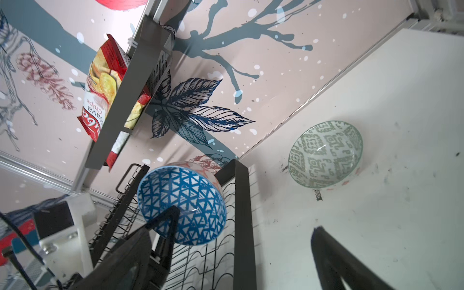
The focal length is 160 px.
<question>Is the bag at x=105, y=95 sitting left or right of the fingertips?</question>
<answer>Left</answer>
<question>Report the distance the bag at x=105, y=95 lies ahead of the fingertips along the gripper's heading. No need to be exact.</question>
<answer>About 33 centimeters</answer>
